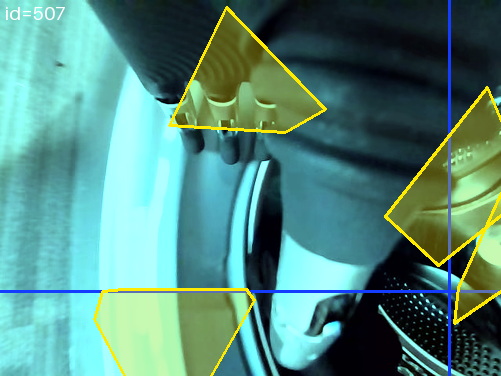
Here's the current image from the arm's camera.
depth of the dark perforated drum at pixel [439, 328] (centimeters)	48
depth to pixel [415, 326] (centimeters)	50
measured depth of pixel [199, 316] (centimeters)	12
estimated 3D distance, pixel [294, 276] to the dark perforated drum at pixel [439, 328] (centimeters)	60
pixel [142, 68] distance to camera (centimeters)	7
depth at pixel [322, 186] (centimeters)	5
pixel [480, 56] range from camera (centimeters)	4
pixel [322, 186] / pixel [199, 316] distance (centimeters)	10
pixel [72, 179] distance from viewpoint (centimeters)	14
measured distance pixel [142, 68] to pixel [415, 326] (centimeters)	65
